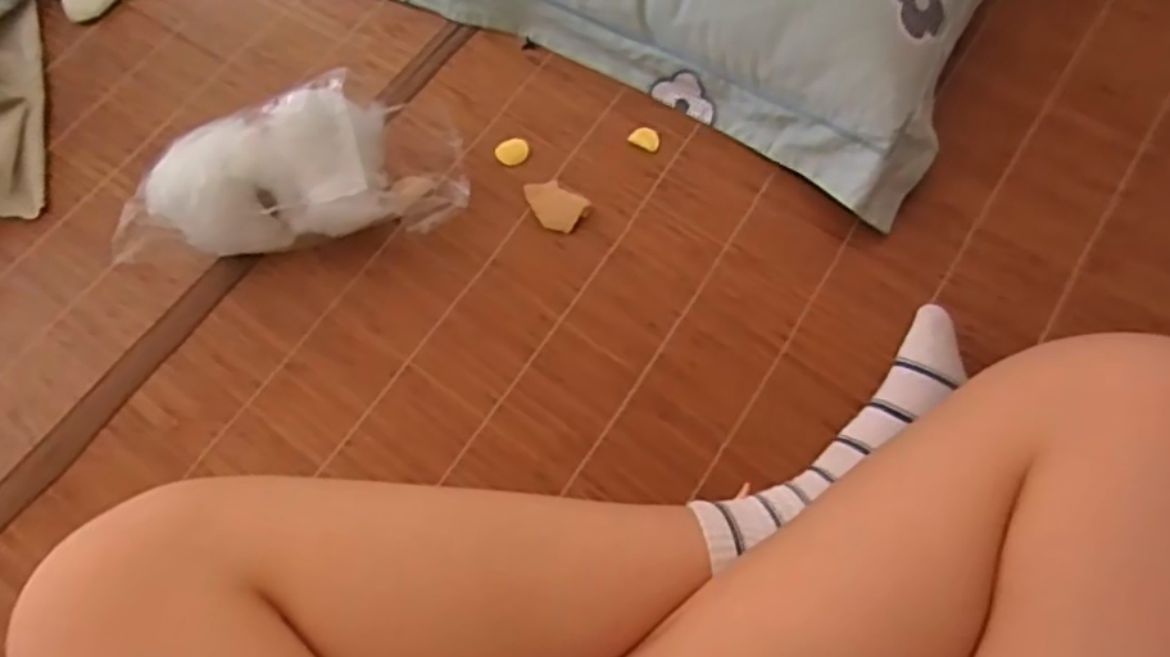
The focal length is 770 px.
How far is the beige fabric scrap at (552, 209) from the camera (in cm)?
58.5
